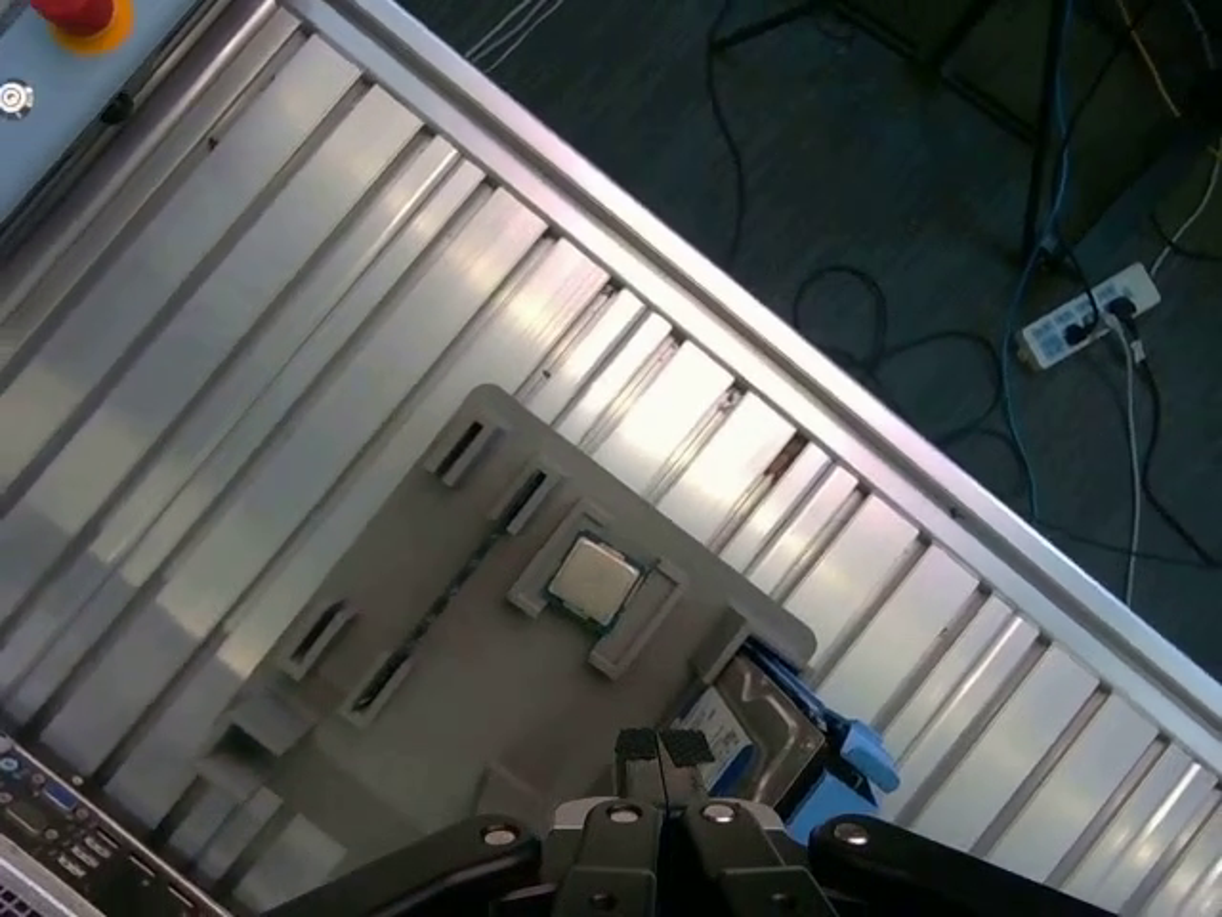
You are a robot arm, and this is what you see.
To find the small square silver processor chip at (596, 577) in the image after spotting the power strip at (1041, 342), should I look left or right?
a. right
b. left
b.

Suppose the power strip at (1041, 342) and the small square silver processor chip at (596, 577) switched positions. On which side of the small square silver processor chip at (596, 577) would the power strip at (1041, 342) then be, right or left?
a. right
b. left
b.

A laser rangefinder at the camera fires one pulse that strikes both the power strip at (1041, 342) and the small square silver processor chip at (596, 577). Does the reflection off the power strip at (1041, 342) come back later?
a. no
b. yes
b.

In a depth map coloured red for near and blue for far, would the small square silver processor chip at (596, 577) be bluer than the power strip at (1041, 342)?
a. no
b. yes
a.

